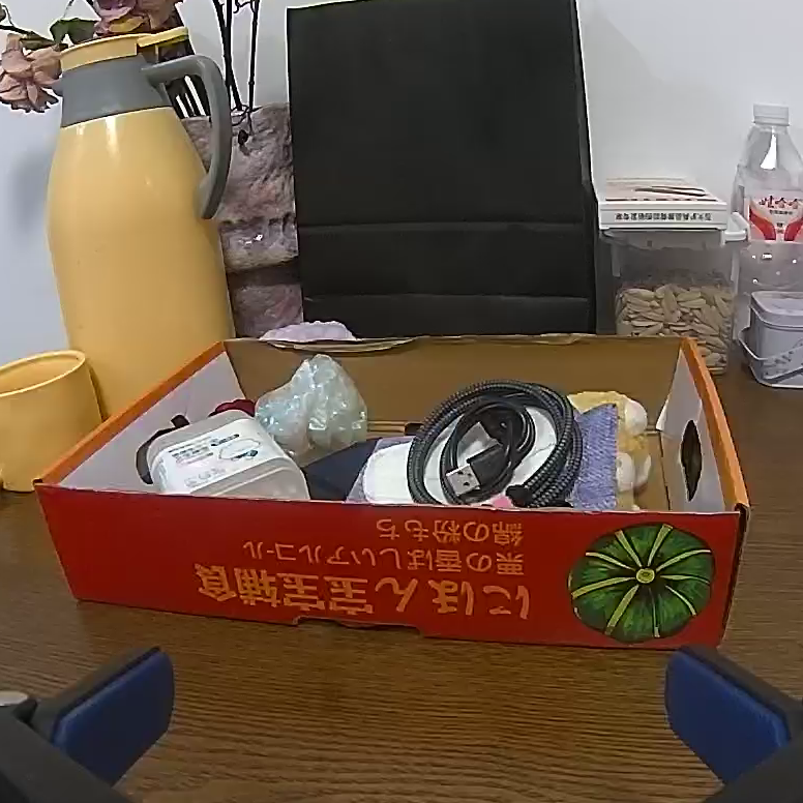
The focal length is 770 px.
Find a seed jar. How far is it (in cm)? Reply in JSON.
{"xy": [663, 287], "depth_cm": 58.1}
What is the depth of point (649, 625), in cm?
30.6
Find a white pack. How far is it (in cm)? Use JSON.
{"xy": [224, 457], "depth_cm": 36.4}
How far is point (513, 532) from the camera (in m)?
0.30
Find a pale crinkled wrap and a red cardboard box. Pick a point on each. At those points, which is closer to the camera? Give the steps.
Pale crinkled wrap: at (311, 400), depth ≈ 44.0 cm
Red cardboard box: at (394, 589), depth ≈ 32.4 cm
Compare the depths: 32.4 < 44.0
Closer: red cardboard box
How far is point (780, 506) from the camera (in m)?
0.41
